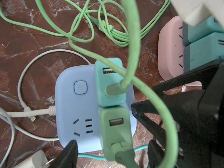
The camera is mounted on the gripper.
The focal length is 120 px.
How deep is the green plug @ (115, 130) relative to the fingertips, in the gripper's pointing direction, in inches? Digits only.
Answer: 0.4
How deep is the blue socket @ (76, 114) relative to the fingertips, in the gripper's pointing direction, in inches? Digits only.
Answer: 1.9
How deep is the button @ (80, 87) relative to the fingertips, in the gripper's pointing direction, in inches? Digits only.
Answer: 2.5
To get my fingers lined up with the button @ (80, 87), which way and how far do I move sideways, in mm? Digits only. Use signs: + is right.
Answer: -38
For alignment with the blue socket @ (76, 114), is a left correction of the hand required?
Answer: Yes
